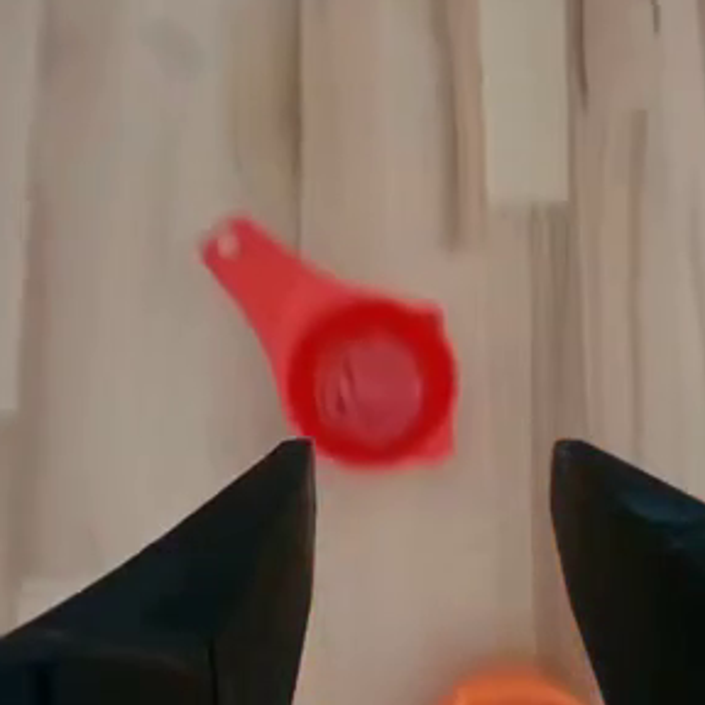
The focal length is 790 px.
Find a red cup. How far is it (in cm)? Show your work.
Position in the image: (356, 343)
Endpoints: (293, 421), (354, 287)
Size in the image = sqrt((354 - 293)^2 + (421 - 287)^2) = 147 px
Actual size ≈ 6.5 cm
Depth = focal length * actual size / size in the image = 790 * 6.5 / 147 = 34.9 cm
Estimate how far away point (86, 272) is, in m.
0.401
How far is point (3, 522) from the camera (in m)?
0.384
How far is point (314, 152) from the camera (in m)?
0.409
